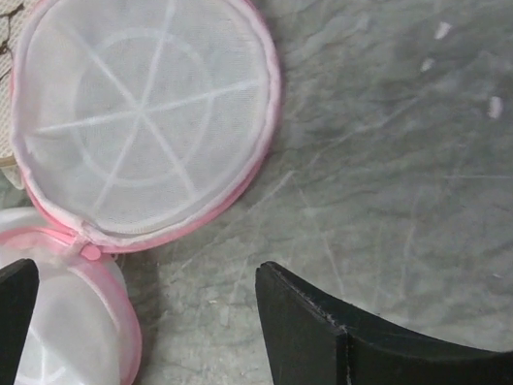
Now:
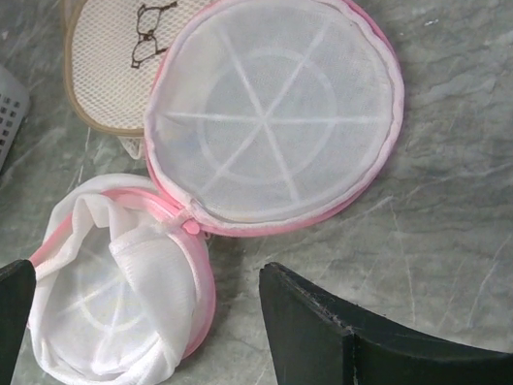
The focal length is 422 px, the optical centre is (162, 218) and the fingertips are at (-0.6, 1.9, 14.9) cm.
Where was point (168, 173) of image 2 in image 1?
[53, 197]
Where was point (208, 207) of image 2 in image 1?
[103, 225]
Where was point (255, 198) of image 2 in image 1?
[151, 201]
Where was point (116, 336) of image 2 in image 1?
out of view
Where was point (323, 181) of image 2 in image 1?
[216, 165]
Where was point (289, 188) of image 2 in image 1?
[183, 181]
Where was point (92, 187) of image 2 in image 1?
out of view
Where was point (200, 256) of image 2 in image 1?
[108, 282]
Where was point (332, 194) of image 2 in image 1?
[227, 177]
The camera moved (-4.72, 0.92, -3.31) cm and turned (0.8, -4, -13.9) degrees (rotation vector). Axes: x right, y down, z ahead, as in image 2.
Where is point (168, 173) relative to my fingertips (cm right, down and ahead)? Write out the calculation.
Same point in image 1: (53, 197)
Lens distortion: small
Corrected for the turn = (53, 197) rotated by (-0.8, 4, 13.9) degrees = (91, 181)
Shift in x = 91 - 168 = -77 px
Pixels from centre = 91 - 162 = -71 px
Depth = (focal length * move right - pixels from centre * move ahead) / shift = (422 * (-4.72) - (-71) * (-3.31)) / (-77) = (-1991.84 - 235.01) / (-77) = -2226.85 / (-77) = 28.9 cm
Right of the camera = (x - centre x) * depth / focal length = (168 - 162) * 28.9 / 422 = 0.4 cm
Down from the camera = (y - centre y) * depth / focal length = (173 - 218) * 28.9 / 422 = -3.1 cm
Offset = (right, down, depth) - fingertips = (0.4, -3.1, 28.9) - (-0.6, 1.9, 14.9) = (1.0, -5.0, 14.0) cm
Would the fingertips close on that exact spot? no
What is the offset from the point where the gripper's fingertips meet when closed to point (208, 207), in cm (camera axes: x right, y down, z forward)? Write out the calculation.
Same point in image 1: (103, 225)
Lens distortion: small
Corrected for the turn = (103, 225) rotated by (-0.8, 4, 13.9) degrees = (132, 220)
Shift in x = 132 - 208 = -76 px
Pixels from centre = 132 - 162 = -30 px
Depth = (focal length * move right - pixels from centre * move ahead) / shift = (422 * (-4.72) - (-30) * (-3.31)) / (-76) = (-1991.84 - 99.3) / (-76) = -2091.14 / (-76) = 27.5 cm
Right of the camera = (x - centre x) * depth / focal length = (208 - 162) * 27.5 / 422 = 3.0 cm
Down from the camera = (y - centre y) * depth / focal length = (207 - 218) * 27.5 / 422 = -0.7 cm
Offset = (right, down, depth) - fingertips = (3.0, -0.7, 27.5) - (-0.6, 1.9, 14.9) = (3.6, -2.6, 12.6) cm
Would the fingertips close on that exact spot? no
